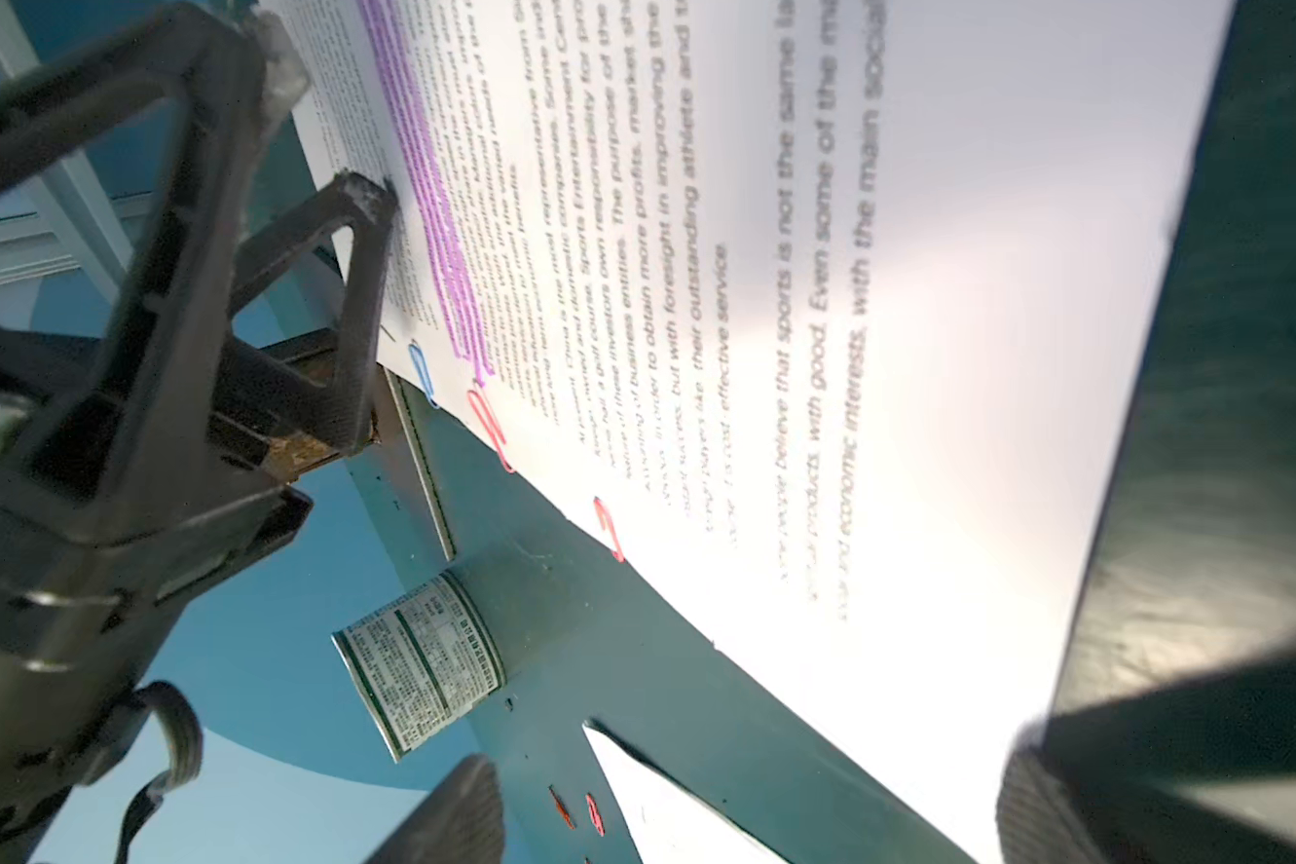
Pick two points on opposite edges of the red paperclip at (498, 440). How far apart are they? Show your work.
Physical size ≈ 2.8 cm
Edges: (471, 390), (514, 471)
Apparent size = √((514 − 471)² + (471 − 390)²) = 92 px
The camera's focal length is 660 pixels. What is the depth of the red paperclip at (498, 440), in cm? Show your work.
Distance from the camera = focal length × physical size / apparent size = 660 × 2.8 / 92 = 20.1 cm
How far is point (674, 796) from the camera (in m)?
0.216
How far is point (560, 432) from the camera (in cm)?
16.8
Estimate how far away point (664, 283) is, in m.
0.111
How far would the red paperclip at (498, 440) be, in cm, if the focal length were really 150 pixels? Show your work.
Distance from the camera = focal length × physical size / apparent size = 150 × 2.8 / 92 = 4.6 cm
